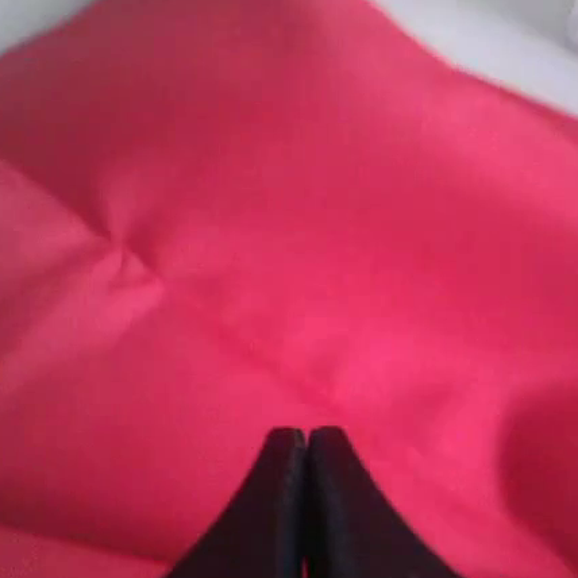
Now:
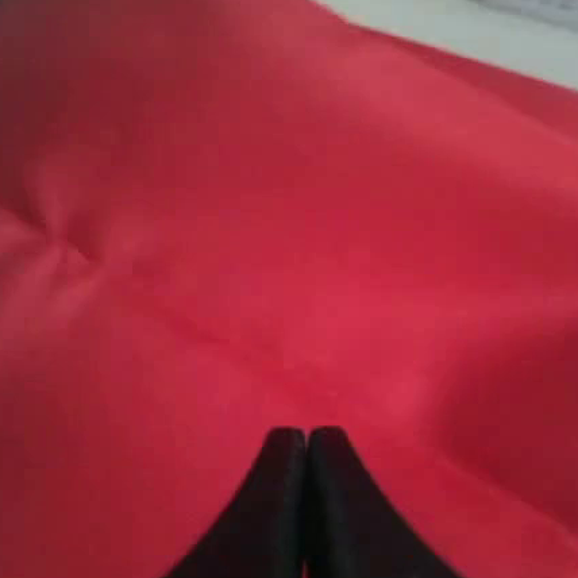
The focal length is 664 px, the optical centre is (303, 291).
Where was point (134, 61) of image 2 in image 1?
[218, 74]
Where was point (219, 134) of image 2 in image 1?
[297, 160]
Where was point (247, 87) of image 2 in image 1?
[331, 114]
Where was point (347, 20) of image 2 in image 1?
[441, 57]
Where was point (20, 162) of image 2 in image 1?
[93, 164]
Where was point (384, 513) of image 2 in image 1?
on the gripper
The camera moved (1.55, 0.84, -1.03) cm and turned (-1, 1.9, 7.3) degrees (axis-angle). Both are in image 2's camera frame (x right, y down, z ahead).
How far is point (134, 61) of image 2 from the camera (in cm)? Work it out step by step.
Same point in image 1: (218, 74)
Lens distortion: small
Corrected for the turn = (218, 74) rotated by (1, -1.9, -7.3) degrees = (167, 74)
Parallax in x = 167 − 134 = 33 px
Pixels from centre = 167 − 303 = -136 px
Depth = (focal length × move right − pixels from centre × move ahead) / parallax = (664 × 1.55 − (-136) × (-1.03)) / 33 = (1029.2 − 140.08) / 33 = 889.12 / 33 = 26.9 cm
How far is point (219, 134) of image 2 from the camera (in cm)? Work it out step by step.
Same point in image 1: (297, 160)
Lens distortion: small
Corrected for the turn = (297, 160) rotated by (1, -1.9, -7.3) degrees = (258, 151)
Parallax in x = 258 − 219 = 39 px
Pixels from centre = 258 − 303 = -45 px
Depth = (focal length × move right − pixels from centre × move ahead) / parallax = (664 × 1.55 − (-45) × (-1.03)) / 39 = (1029.2 − 46.35) / 39 = 982.85 / 39 = 25.2 cm
